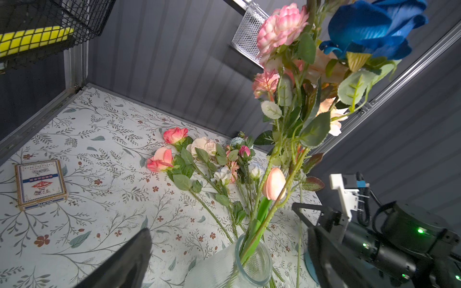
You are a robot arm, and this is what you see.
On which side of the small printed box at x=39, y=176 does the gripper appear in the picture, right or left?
right
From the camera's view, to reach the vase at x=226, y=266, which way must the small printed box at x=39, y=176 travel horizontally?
right
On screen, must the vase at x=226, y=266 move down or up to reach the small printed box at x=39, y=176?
up
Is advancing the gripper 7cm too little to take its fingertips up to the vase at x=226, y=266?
yes
